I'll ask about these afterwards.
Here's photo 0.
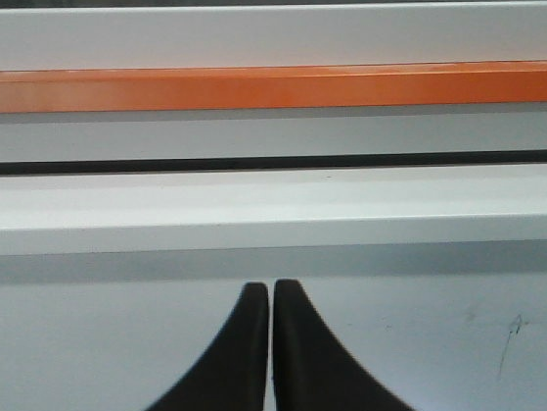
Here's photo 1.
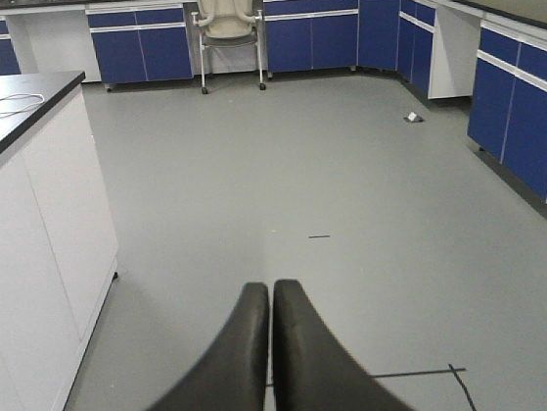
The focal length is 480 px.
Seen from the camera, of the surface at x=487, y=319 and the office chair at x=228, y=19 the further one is the office chair at x=228, y=19.
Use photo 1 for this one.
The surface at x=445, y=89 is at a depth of 3080 millimetres.
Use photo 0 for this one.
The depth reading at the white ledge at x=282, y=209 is 299 millimetres.
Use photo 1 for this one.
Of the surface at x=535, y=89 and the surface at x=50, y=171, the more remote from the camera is the surface at x=535, y=89.
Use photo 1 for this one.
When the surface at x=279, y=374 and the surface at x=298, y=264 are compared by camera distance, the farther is the surface at x=298, y=264.
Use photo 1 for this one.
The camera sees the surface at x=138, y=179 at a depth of 2506 millimetres.
